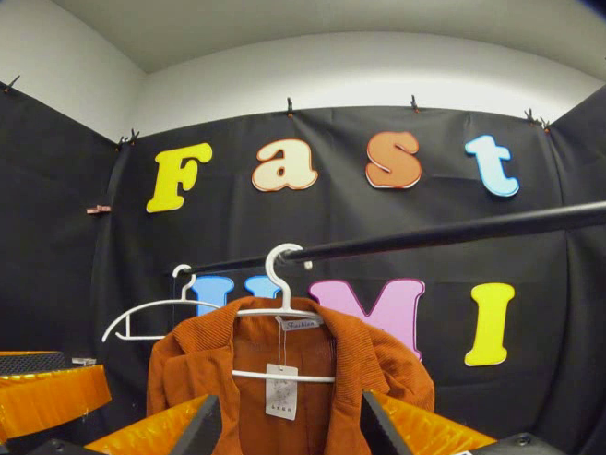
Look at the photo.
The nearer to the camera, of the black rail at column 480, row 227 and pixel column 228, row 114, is the black rail at column 480, row 227.
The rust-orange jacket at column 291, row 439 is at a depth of 11.9 inches.
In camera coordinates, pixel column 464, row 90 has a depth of 53.4 inches.
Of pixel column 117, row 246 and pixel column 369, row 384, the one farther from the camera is pixel column 117, row 246.
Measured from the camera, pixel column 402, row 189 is 36.9 inches away.
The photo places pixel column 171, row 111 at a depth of 64.7 inches.
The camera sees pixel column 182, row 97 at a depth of 66.1 inches.
